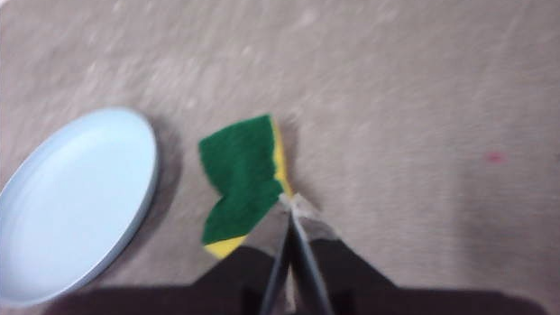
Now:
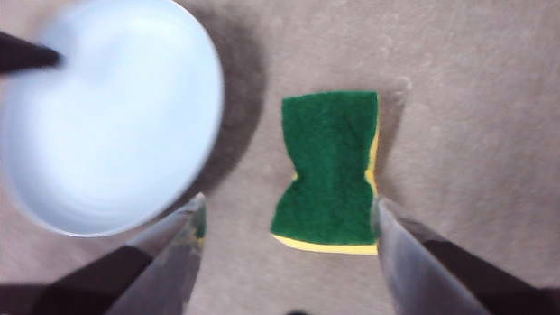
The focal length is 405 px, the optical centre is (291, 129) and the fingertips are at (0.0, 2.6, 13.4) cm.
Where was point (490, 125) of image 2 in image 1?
[361, 119]
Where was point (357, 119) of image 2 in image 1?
[258, 136]
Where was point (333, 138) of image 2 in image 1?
[241, 153]
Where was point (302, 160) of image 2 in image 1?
[223, 182]
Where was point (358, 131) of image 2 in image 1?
[261, 144]
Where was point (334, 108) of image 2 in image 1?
[238, 133]
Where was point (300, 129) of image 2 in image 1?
[216, 157]
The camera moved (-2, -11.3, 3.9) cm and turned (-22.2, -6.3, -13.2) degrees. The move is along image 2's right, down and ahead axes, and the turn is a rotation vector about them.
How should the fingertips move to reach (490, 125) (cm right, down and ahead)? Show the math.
In image 1: (361, 119)
Lens distortion: small
Without the rotation = (361, 119) rotated by (22.2, 6.3, 13.2) degrees = (436, -25)
Parallax in y = -25 - 125 = -150 px
Pixels from centre = -25 - 129 = -154 px
Depth = (focal length * move down - pixels from centre * move ahead) / parallax = (405 * (-11.3) - (-154) * 3.9) / (-150) = (-4576.5 - (-600.6)) / (-150) = -3975.9 / (-150) = 26.5 cm
Right of the camera = (x - centre x) * depth / focal length = (490 - 291) * 26.5 / 405 = 13.0 cm
Down from the camera = (y - centre y) * depth / focal length = (125 - 129) * 26.5 / 405 = -0.3 cm
From the fingertips = (right, down, depth) - fingertips = (13.0, -0.3, 26.5) - (0.0, 2.6, 13.4) = (13.0, -2.9, 13.1) cm
Would closing now pinch that exact spot? no
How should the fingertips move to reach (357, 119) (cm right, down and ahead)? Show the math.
In image 1: (258, 136)
Lens distortion: small
Without the rotation = (258, 136) rotated by (22.2, 6.3, 13.2) degrees = (320, -30)
Parallax in y = -30 - 119 = -149 px
Pixels from centre = -30 - 129 = -159 px
Depth = (focal length * move down - pixels from centre * move ahead) / parallax = (405 * (-11.3) - (-159) * 3.9) / (-149) = (-4576.5 - (-620.1)) / (-149) = -3956.4 / (-149) = 26.6 cm
Right of the camera = (x - centre x) * depth / focal length = (357 - 291) * 26.6 / 405 = 4.3 cm
Down from the camera = (y - centre y) * depth / focal length = (119 - 129) * 26.6 / 405 = -0.7 cm
From the fingertips = (right, down, depth) - fingertips = (4.3, -0.7, 26.6) - (0.0, 2.6, 13.4) = (4.3, -3.3, 13.2) cm
Would closing now pinch that exact spot? no
